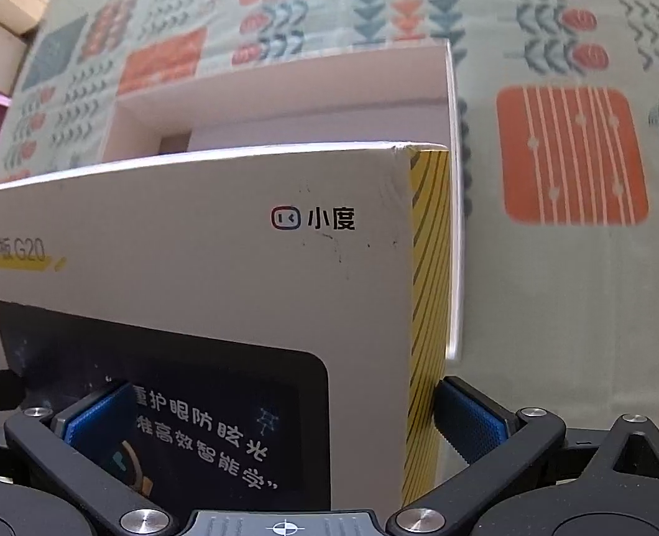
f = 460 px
**What distance separates the point at (366, 495) from the camera? (in cm) No need to be exact. Digits only.**
10

**What distance separates the point at (567, 471) from the camera? (in cm) No need to be exact. Digits only.**
8

**What distance separates the point at (605, 31) from the camera? (in cm) No need to be exact. Digits only.**
28

**What distance separates the point at (356, 413) from the camera? (in cm) No need to be exact. Digits only.**
10

**What distance separates the point at (646, 285) from the camera? (in cm) No need to be exact. Digits only.**
24

**What distance separates the point at (272, 408) from the camera? (in cm) No need to be exact. Digits only.**
11

**How far does the point at (312, 475) lie from the point of view of this shot? (in cm) No need to be exact. Digits only.**
11

